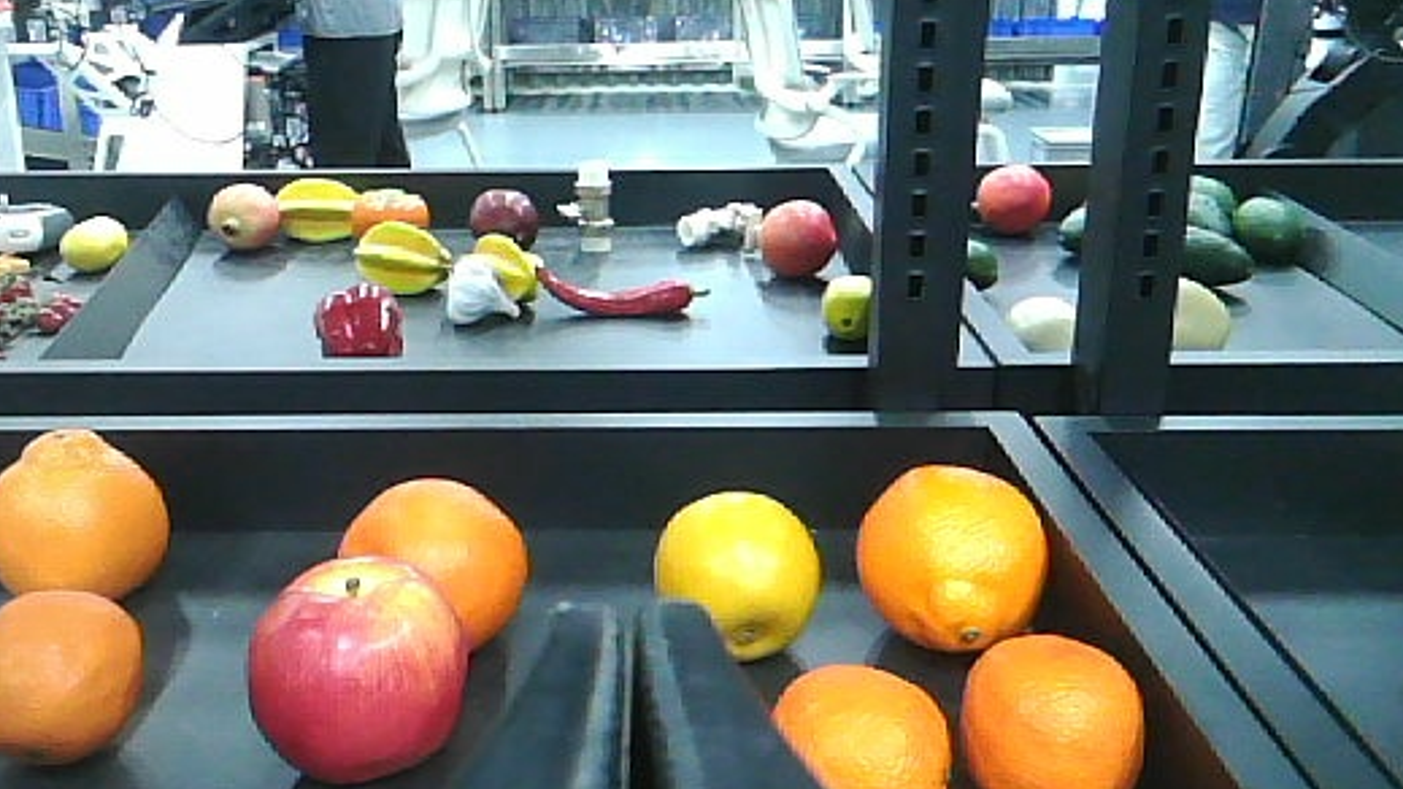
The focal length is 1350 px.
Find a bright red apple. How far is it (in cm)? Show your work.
Position in the image: (358, 660)
Endpoints: (358, 557), (358, 782)
Size in pixels = 782 − 557 = 225 px
Real size ≈ 9.6 cm
Depth = focal length × real size / size in pixels = 1350 × 9.6 / 225 = 57.6 cm
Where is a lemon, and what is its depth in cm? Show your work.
Position in the image: (736, 552)
Endpoints: (676, 511), (807, 620)
Size in pixels = √((807 − 676)² + (620 − 511)²) = 170 px
Real size ≈ 8.4 cm
Depth = focal length × real size / size in pixels = 1350 × 8.4 / 170 = 66.7 cm
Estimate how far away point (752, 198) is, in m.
1.53
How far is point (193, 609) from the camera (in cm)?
74.1
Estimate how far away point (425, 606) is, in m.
0.58
